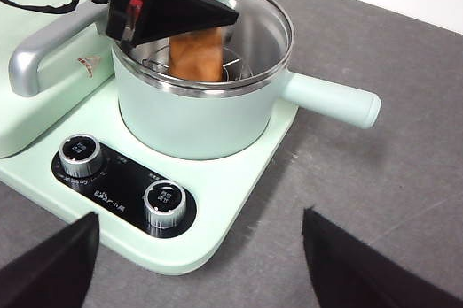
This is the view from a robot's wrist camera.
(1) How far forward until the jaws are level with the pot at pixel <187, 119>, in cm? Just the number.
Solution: 19.4
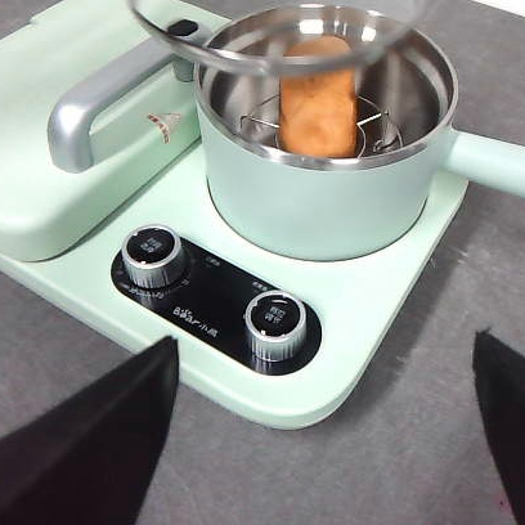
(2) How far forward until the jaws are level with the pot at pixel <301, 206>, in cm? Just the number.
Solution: 19.6
